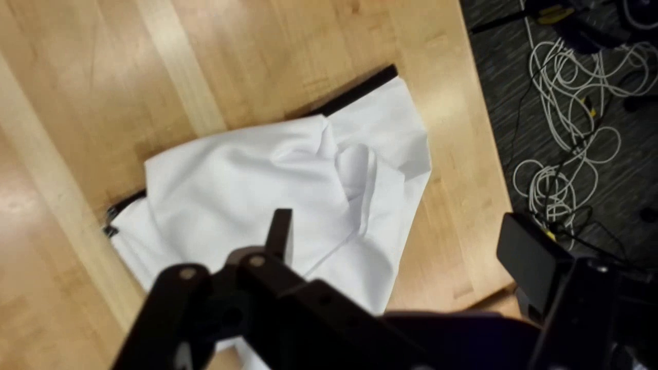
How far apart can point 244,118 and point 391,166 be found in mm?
141

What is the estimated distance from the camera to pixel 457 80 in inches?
15.21

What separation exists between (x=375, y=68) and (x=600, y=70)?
5.910ft

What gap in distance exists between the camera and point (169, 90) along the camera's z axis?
1.058 ft

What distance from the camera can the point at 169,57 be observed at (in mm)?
318

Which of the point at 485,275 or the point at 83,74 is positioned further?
the point at 485,275

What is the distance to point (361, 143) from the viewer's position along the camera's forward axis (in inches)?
14.35

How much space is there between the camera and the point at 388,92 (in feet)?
1.18

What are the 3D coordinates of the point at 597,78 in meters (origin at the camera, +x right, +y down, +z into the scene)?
(1.197, -0.474, 1.686)

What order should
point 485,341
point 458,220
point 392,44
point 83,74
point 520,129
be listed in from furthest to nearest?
point 520,129 → point 458,220 → point 392,44 → point 83,74 → point 485,341

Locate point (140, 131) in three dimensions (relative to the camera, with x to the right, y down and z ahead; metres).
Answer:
(-0.162, -0.045, 0.322)

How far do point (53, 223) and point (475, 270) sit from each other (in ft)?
1.39

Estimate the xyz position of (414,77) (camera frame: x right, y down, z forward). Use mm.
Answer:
(84, -107, 374)

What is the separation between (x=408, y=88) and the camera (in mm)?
374

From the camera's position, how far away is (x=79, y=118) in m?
0.31

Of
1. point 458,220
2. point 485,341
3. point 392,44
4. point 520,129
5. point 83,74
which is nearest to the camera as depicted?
point 485,341

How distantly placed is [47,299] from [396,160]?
338mm

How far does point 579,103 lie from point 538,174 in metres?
0.36

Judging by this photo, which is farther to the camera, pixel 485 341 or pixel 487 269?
pixel 487 269

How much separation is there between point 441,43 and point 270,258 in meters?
0.33

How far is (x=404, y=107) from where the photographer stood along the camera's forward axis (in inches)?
14.47

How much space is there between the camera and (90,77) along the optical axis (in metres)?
0.31
